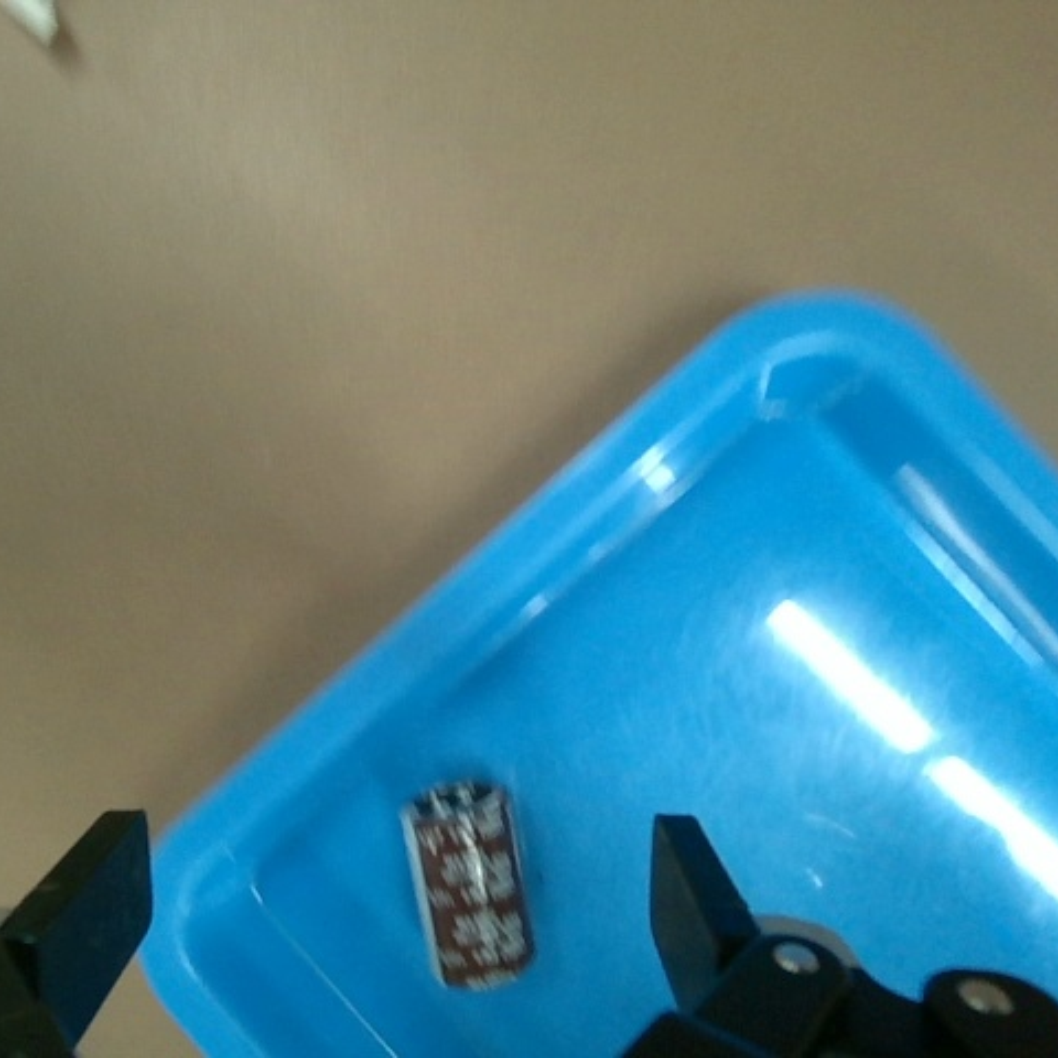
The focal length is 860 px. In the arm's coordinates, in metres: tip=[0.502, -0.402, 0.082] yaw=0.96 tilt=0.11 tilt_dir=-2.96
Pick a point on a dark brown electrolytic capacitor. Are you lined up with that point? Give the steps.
Dark brown electrolytic capacitor: pixel (459, 832)
Spot straight below the gripper: (443, 749)
Offset right in the image ≈ 0.006 m
Offset up in the image ≈ -0.014 m
Image right, in the arm's axes = (cos(yaw), sin(yaw)) = (cos(0.96), sin(0.96)) = (0.574, 0.819)
Image up, in the arm's axes = (-sin(yaw), cos(yaw)) = (-0.819, 0.574)
Move = offset right * image right + offset up * image up = 0.006 * (0.574, 0.819) + (-0.014) * (-0.819, 0.574) = (0.015, -0.003) m
Goal = tip + move = (0.502, -0.402) + (0.015, -0.003) = (0.517, -0.405) m
Length of the move = sqrt(0.015^2 + (-0.003)^2) = 0.015 m
Lined up (within 0.02 m)? 0.015 < 0.02, so yes
